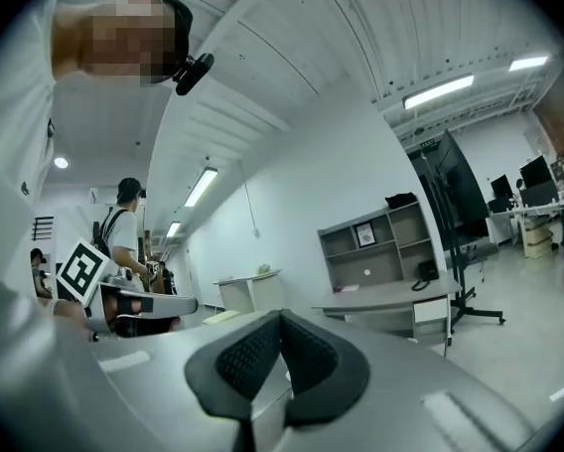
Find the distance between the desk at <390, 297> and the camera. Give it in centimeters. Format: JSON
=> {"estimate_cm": 79.1}
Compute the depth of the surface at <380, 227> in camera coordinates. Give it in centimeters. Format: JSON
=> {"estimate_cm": 113.9}
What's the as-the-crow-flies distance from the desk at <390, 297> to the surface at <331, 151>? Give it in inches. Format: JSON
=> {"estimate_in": 55.1}
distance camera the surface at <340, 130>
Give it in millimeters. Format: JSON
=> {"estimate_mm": 1370}
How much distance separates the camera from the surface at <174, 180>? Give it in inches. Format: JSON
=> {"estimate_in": 92.6}
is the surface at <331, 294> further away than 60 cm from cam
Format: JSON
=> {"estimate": true}
